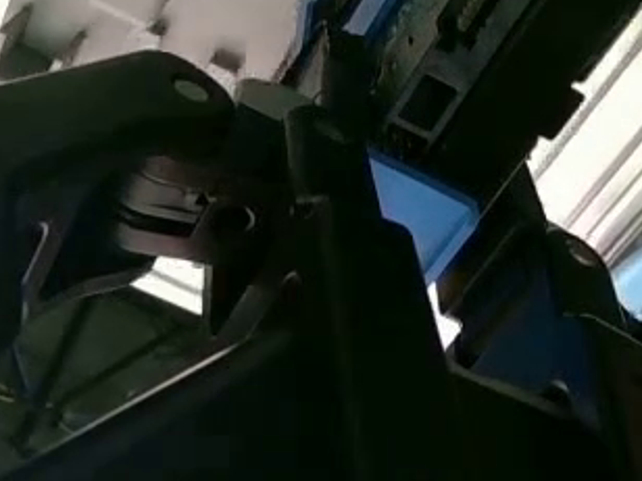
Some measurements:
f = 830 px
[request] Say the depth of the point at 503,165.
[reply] Roughly 13 cm
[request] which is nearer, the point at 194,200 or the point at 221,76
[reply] The point at 194,200
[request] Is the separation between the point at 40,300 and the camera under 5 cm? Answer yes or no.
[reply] No
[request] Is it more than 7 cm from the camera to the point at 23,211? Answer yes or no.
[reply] Yes
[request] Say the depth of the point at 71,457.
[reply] Roughly 7 cm
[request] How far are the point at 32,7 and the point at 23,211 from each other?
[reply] Roughly 44 cm
